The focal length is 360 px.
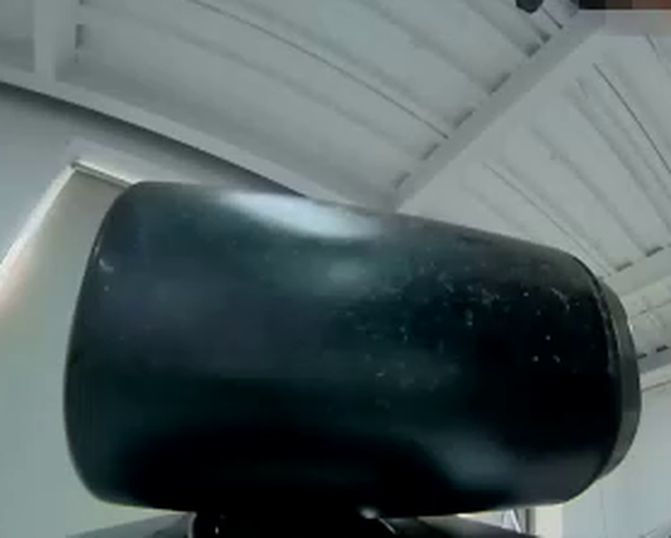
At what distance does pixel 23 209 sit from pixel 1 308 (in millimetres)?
450

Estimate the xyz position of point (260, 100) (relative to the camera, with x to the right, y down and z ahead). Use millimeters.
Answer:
(-373, -885, 1842)

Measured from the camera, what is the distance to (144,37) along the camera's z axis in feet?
5.04

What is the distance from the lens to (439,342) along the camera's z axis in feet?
0.25

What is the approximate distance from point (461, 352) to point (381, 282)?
0.02m

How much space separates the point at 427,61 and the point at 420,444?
1916 millimetres

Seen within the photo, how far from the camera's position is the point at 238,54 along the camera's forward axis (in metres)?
1.64

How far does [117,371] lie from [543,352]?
95mm

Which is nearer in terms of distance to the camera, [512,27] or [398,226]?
[398,226]

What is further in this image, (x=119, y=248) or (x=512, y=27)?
(x=512, y=27)

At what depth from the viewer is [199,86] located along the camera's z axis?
1.77m

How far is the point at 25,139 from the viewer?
144.2 centimetres

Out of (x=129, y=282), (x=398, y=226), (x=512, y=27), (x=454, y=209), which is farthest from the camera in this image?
(x=454, y=209)

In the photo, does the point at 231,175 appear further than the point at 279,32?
Yes

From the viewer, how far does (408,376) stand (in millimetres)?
72

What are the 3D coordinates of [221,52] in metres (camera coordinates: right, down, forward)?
(-0.518, -1.059, 1.628)

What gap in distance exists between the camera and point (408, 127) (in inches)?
76.10

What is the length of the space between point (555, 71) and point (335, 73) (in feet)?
3.23

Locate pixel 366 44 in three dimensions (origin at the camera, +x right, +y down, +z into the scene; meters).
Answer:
(0.155, -1.029, 1.601)

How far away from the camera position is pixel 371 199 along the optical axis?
224.8 cm

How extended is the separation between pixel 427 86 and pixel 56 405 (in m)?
2.18

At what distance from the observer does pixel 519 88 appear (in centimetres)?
157.7

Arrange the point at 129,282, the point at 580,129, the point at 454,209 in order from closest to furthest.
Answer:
the point at 129,282 → the point at 580,129 → the point at 454,209
